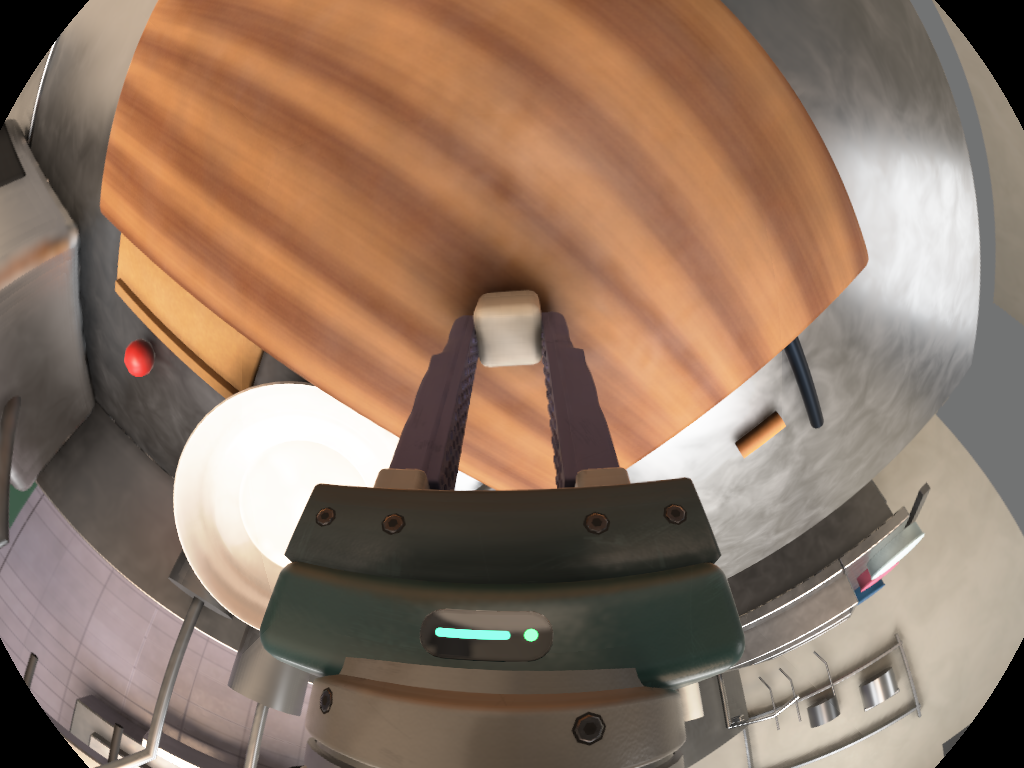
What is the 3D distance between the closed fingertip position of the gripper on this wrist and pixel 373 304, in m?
0.077

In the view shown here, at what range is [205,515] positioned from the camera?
19.0cm

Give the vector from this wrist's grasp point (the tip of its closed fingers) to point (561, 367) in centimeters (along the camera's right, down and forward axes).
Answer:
(1.8, 2.1, -4.9)

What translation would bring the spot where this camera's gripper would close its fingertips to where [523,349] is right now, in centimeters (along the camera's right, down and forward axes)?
(0.6, 1.1, -1.3)

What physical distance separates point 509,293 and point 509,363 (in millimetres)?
34

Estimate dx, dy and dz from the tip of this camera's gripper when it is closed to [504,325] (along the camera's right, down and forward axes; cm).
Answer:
(-0.2, 0.1, -1.9)

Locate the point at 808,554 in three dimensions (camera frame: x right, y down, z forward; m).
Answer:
(1.053, 0.606, 0.792)

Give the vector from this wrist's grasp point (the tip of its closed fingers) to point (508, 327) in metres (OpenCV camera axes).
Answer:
(0.000, 0.002, -0.019)

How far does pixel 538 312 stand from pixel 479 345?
0.100 ft

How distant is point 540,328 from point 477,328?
0.028 meters

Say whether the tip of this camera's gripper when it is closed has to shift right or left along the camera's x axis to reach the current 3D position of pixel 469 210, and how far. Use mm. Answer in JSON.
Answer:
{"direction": "left", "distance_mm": 19}

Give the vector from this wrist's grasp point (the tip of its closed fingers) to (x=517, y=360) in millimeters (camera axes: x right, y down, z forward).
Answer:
(4, 16, -10)

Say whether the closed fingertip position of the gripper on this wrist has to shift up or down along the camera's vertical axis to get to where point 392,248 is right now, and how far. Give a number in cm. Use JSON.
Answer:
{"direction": "up", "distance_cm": 4.1}

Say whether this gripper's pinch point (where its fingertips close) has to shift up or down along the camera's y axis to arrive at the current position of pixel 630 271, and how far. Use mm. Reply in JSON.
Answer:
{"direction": "up", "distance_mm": 29}

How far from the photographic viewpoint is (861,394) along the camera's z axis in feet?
0.786

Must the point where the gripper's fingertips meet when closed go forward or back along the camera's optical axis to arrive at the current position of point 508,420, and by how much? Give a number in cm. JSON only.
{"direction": "forward", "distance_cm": 5.4}

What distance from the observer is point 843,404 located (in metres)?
0.247

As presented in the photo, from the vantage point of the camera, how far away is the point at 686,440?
271 millimetres

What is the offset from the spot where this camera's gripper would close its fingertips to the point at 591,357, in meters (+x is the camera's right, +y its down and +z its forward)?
(0.046, 0.012, 0.023)

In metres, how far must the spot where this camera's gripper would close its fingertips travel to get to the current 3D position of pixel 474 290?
0.027
